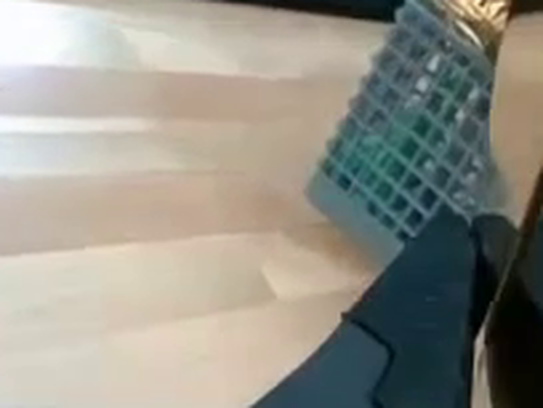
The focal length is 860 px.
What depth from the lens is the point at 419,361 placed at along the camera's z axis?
68mm

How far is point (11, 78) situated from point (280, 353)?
0.209 m

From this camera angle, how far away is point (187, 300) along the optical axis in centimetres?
38.9

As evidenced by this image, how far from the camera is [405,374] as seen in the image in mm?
67

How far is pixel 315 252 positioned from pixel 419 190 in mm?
64

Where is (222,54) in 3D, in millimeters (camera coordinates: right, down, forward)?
(-32, -101, 584)

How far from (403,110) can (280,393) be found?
0.370 metres

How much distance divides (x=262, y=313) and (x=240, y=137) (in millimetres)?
143

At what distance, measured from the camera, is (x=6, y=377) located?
12.73 inches

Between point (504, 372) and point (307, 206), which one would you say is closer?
point (504, 372)

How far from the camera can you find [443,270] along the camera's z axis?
0.287 feet

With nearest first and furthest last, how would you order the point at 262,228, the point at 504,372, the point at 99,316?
1. the point at 504,372
2. the point at 99,316
3. the point at 262,228

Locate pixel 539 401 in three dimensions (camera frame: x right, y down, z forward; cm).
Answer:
(2.3, 1.7, 7.4)

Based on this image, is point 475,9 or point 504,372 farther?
point 475,9

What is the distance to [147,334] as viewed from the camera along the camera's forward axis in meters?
0.365

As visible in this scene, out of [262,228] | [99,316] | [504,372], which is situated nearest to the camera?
[504,372]

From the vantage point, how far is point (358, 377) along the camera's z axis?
67 millimetres

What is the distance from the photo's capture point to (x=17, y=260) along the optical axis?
0.368 metres

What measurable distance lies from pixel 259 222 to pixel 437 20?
138 millimetres

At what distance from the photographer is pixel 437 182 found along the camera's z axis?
0.422 m

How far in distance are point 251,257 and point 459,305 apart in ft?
1.154

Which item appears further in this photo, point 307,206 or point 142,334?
point 307,206

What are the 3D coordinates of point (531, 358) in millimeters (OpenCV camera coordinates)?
(23, 14, 76)
